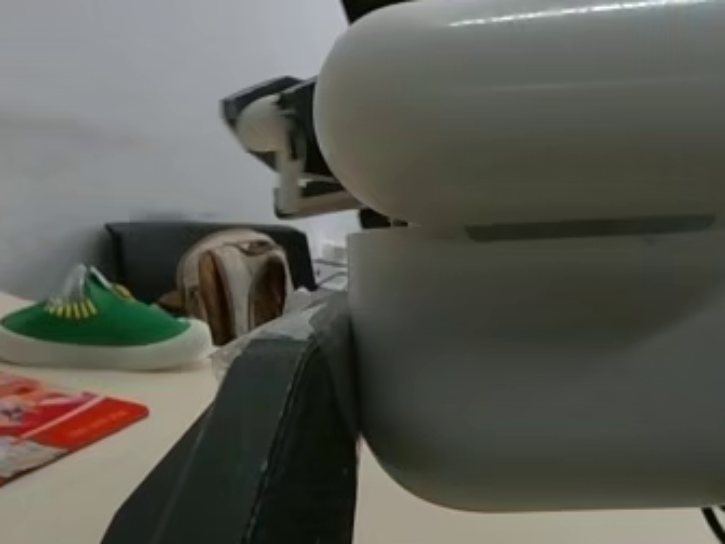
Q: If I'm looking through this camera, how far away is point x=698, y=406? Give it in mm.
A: The depth is 81 mm.
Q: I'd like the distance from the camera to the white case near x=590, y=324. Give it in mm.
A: Roughly 83 mm from the viewpoint.
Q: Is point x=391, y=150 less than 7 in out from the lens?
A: yes
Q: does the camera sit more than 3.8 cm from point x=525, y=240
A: yes
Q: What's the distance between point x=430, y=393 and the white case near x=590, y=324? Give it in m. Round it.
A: Around 0.02 m.
